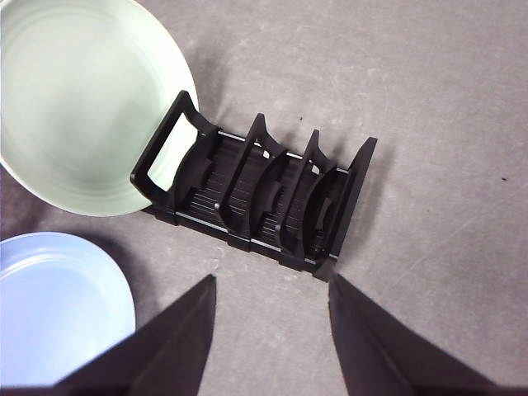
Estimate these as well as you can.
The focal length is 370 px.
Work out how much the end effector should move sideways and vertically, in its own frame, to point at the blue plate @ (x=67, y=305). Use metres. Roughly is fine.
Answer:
0.19 m left, 0.15 m down
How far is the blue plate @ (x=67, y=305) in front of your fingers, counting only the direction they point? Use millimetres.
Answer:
approximately 186 mm
